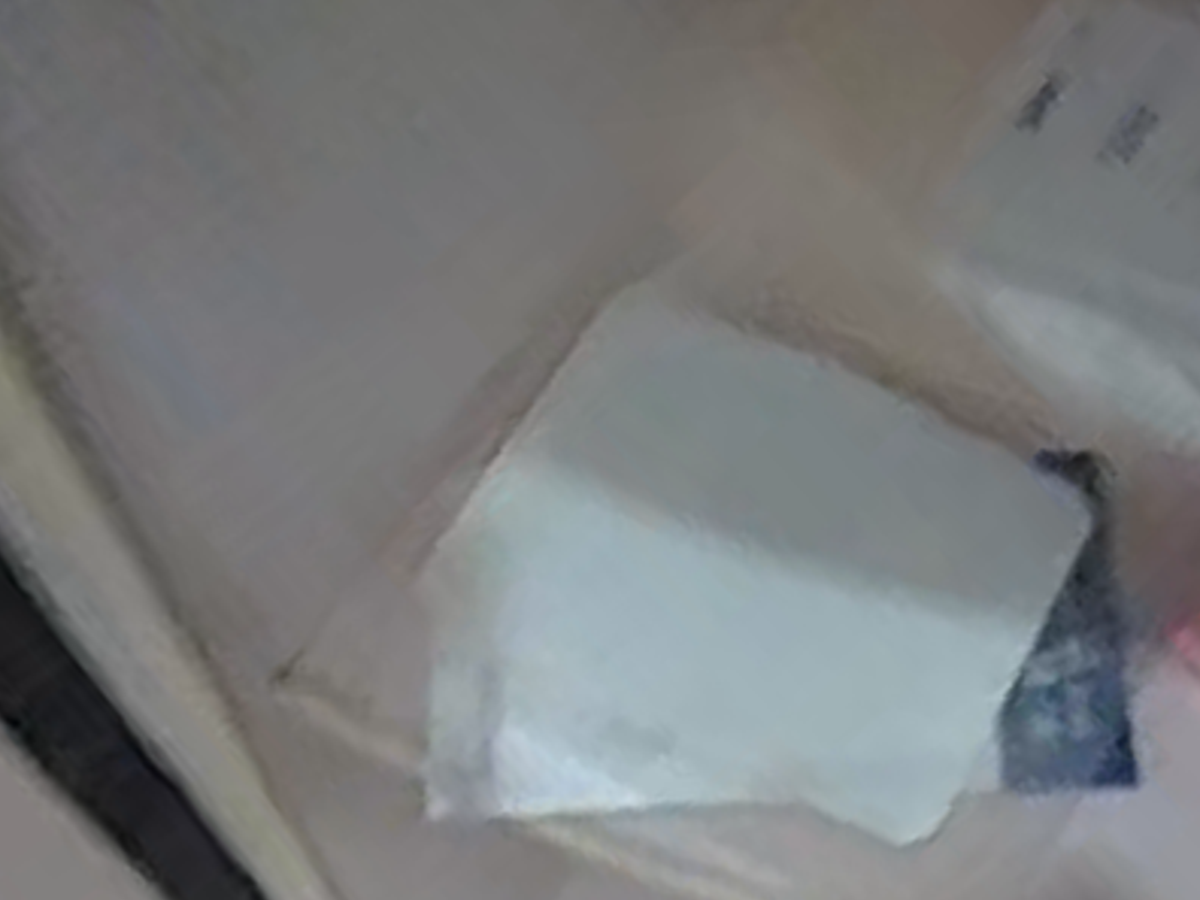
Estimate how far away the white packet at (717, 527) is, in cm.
58.1
